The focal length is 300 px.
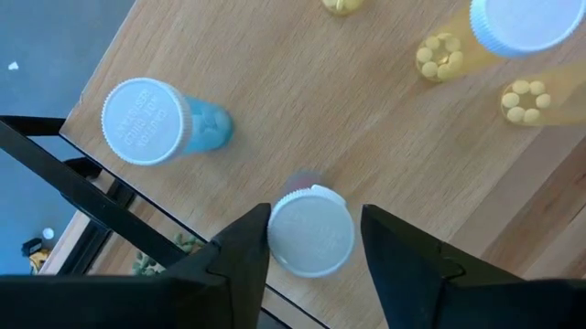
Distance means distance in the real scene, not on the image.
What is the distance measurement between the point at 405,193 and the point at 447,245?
0.073 m

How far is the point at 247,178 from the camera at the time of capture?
0.149 metres

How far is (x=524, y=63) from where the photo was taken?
133mm

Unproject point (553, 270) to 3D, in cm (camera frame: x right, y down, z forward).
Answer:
(25.2, 10.1, 28.6)

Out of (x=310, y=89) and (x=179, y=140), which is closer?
(x=179, y=140)

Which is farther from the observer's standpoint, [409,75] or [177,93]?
[409,75]

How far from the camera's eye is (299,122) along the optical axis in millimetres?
144

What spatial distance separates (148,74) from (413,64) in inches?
5.03

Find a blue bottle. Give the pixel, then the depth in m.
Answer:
[157,121], 0.087 m

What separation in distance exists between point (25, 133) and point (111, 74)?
0.149 feet

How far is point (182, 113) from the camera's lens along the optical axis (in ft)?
0.286

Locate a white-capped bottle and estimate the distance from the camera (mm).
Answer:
(311, 231), 86 mm

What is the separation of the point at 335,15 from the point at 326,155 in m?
0.065

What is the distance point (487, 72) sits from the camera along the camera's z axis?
0.135m

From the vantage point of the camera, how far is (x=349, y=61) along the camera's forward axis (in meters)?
0.138

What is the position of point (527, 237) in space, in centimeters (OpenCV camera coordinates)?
(22.5, 6.8, 28.4)

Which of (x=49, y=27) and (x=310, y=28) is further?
(x=49, y=27)

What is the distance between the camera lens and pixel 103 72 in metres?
0.148

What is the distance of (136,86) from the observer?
0.282 feet
